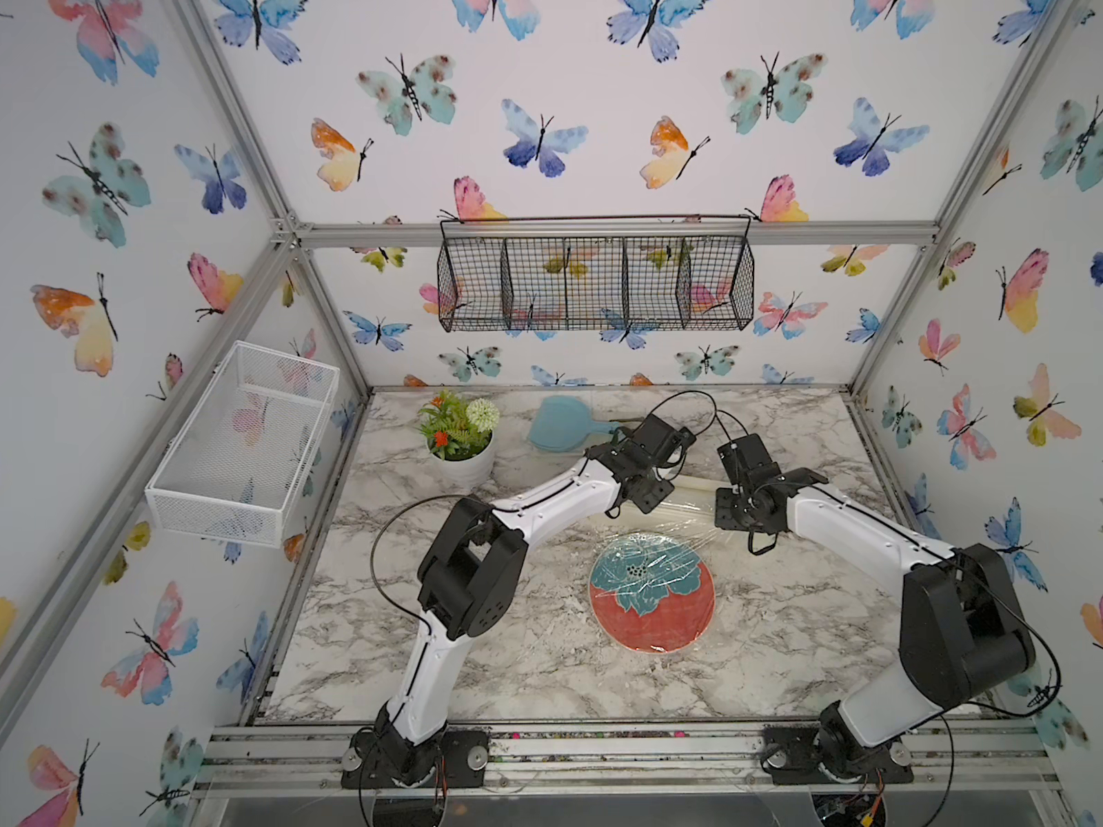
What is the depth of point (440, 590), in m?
0.561
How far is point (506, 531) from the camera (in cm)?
53.5
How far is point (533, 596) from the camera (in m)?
0.914
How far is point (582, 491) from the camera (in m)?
0.625
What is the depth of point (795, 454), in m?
1.117
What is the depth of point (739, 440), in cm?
73.3
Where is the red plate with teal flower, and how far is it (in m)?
(650, 595), 0.903 m
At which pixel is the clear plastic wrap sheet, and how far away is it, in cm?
(649, 593), 90.3 cm
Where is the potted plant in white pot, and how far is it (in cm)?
(458, 433), 94.1 cm
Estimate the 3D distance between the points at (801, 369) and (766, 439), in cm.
22.3
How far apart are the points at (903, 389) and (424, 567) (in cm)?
107.3
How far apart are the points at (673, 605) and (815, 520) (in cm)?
36.0
